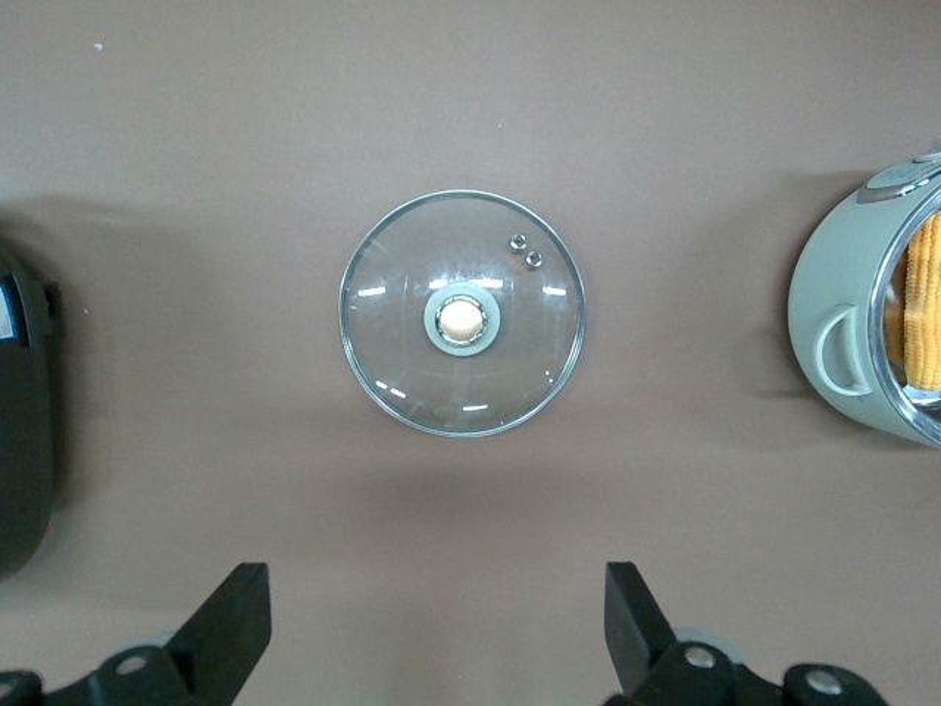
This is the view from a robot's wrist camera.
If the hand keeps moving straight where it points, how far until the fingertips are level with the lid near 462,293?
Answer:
38.4 centimetres
